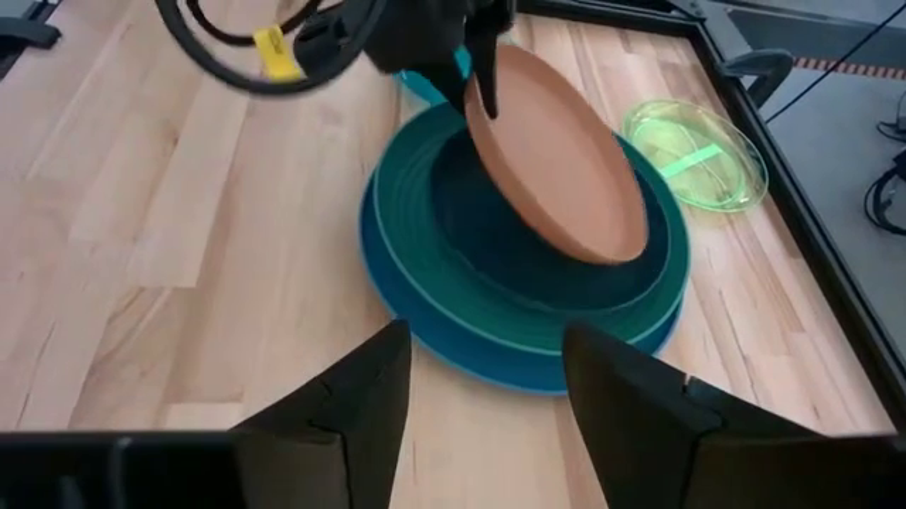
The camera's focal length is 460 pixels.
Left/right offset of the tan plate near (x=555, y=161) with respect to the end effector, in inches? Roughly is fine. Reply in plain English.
The left/right gap between the gripper fingers and the tan plate near (x=555, y=161) measures 3 in right.
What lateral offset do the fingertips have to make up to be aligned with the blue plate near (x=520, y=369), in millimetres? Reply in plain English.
The left/right displacement of the blue plate near (x=520, y=369) relative to the tool tip is 35 mm right.
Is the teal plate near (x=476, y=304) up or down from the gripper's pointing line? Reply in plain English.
In the gripper's own frame, the vertical direction toward the teal plate near (x=476, y=304) is down.
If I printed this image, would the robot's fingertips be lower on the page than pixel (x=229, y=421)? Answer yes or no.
No.
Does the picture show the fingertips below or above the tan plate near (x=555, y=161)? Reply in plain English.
In the picture, the fingertips are below the tan plate near (x=555, y=161).
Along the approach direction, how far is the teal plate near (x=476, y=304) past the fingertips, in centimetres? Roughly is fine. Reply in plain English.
Depth-wise, along the approach, the teal plate near (x=476, y=304) lies in front of the fingers by 17 cm.
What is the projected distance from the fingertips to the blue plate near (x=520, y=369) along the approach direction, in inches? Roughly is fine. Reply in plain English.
Looking down the gripper's axis, the fingertips are behind the blue plate near (x=520, y=369) by 6 in.
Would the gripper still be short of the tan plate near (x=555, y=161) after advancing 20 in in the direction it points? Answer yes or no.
No
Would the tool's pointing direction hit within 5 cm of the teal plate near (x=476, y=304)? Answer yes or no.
No
